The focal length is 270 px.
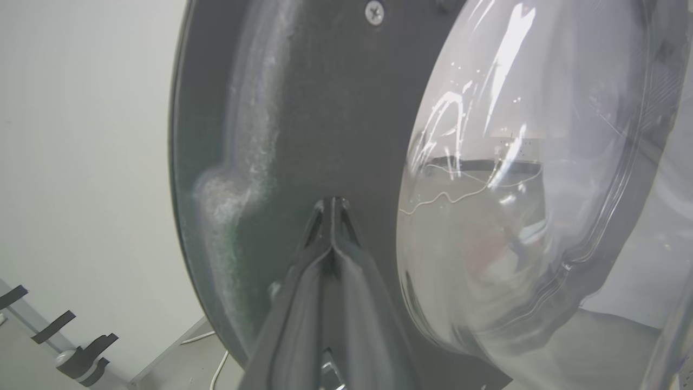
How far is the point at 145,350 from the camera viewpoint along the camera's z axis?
640mm

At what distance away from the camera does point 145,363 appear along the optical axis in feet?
2.144

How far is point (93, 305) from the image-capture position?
1.801ft

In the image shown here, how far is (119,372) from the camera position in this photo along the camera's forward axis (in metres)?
0.628

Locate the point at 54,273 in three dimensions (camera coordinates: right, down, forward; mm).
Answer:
(-582, 176, 499)

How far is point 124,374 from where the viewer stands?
636 mm

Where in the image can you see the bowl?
(514,163)

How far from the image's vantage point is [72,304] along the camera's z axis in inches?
20.72

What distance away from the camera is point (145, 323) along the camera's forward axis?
618 mm

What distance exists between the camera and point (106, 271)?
0.540m

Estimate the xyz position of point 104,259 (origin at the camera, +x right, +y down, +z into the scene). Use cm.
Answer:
(-50.0, 15.4, 53.2)
